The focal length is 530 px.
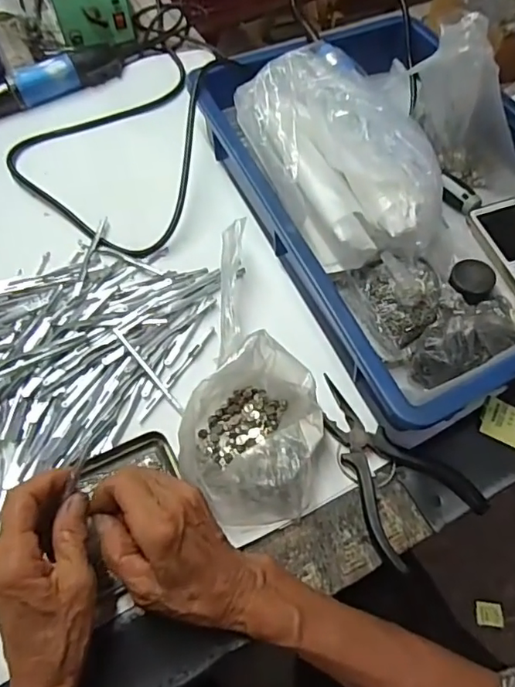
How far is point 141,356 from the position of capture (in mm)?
454

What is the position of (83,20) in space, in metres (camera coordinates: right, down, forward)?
(-0.222, -0.412, 0.663)

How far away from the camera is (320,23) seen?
1502mm

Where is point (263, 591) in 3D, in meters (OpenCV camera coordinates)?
(0.004, 0.152, 0.333)

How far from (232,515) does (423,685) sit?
155mm

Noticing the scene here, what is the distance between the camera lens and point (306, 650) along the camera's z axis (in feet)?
1.064

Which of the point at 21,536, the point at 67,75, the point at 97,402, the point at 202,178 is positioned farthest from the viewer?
the point at 67,75

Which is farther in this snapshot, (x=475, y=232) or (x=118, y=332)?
(x=475, y=232)

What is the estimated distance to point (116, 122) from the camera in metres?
0.621

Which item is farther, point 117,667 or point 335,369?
point 335,369

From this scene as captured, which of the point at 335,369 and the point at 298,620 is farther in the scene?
the point at 335,369

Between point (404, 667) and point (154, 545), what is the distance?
0.569 ft

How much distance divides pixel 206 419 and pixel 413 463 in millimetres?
164

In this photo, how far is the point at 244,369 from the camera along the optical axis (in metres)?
0.405

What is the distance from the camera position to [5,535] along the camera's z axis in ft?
0.996

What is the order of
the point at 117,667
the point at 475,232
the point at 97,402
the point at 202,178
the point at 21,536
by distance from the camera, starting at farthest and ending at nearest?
the point at 202,178 → the point at 475,232 → the point at 97,402 → the point at 117,667 → the point at 21,536

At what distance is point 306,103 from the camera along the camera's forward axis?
0.434 meters

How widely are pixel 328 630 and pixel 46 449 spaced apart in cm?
24.4

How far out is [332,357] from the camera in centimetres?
46.6

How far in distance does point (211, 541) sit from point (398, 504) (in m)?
0.153

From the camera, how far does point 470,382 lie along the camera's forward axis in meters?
0.374

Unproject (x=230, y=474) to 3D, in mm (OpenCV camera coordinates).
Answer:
(-20, 97, 398)

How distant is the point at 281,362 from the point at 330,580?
6.21 inches
